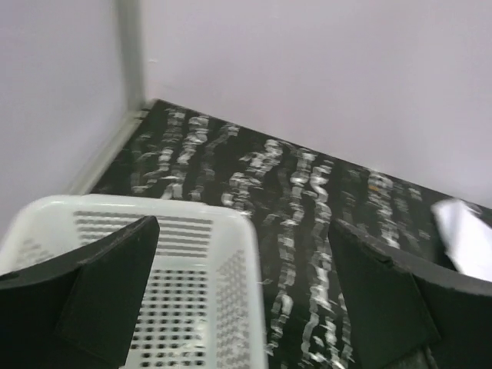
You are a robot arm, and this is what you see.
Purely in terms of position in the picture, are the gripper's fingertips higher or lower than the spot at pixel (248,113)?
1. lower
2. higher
1
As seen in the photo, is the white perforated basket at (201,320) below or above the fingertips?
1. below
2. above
1
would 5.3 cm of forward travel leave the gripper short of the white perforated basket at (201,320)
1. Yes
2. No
2
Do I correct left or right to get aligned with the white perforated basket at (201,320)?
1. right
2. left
2
